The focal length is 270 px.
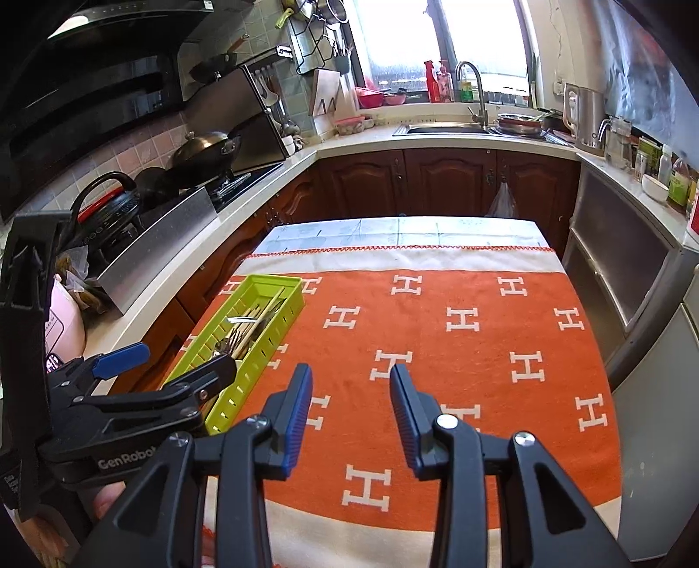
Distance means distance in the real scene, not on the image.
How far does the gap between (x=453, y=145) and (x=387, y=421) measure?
0.955 metres

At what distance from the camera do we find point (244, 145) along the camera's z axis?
90.4 cm

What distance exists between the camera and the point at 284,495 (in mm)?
221

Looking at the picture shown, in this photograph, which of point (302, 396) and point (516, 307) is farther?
point (516, 307)

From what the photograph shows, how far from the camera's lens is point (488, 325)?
0.330m

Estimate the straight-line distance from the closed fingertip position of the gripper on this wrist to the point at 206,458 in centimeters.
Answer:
8.1

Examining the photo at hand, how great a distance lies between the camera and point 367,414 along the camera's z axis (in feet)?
0.915

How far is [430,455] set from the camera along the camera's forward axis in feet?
0.224

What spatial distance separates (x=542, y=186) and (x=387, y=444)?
1.092m

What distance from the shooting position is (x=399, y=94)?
1138 mm

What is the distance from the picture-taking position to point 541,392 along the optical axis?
0.241 metres

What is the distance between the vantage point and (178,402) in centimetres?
9.5

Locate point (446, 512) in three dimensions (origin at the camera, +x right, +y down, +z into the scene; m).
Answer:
(0.023, 0.050, 0.045)

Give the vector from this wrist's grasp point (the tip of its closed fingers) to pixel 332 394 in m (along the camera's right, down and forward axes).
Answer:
(-0.022, 0.075, 0.177)

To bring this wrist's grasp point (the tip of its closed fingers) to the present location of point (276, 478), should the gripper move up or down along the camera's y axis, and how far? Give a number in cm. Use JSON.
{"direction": "down", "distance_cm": 1.8}

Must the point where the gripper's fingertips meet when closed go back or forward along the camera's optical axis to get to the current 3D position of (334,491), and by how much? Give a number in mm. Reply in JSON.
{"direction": "forward", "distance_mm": 90}

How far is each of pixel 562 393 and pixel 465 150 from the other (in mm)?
907

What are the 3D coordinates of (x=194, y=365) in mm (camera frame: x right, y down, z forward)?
(-236, 97, 349)

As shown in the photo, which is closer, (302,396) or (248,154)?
(302,396)

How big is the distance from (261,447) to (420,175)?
106.3cm

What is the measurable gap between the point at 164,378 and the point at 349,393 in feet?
1.070

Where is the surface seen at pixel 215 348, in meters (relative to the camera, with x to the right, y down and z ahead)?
(-0.207, 0.073, 0.369)

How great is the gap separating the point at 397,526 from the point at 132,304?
0.542 meters

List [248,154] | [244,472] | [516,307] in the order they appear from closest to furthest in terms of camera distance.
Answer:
[244,472]
[516,307]
[248,154]

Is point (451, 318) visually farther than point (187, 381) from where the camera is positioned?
Yes

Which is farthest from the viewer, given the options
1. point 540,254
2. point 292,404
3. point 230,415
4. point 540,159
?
point 540,159

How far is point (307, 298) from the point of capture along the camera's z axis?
0.443m
